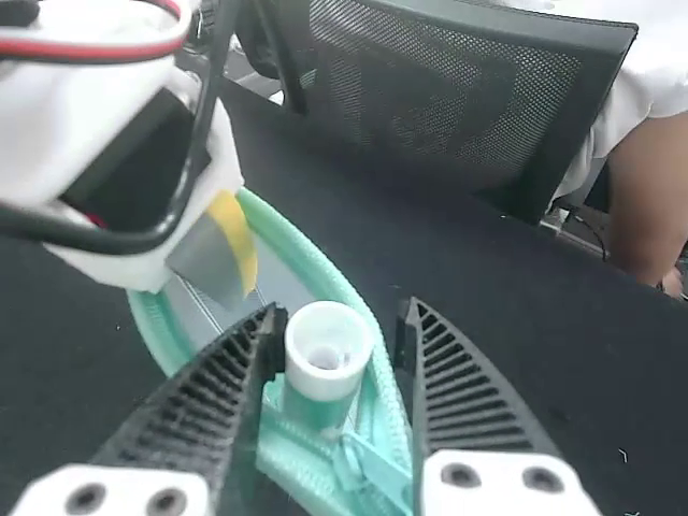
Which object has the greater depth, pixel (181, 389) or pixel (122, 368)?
pixel (122, 368)
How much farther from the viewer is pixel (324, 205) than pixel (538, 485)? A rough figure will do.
14 inches
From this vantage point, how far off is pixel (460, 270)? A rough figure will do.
16 inches
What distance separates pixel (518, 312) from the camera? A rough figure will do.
15 inches
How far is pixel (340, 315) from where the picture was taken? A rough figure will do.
5 inches
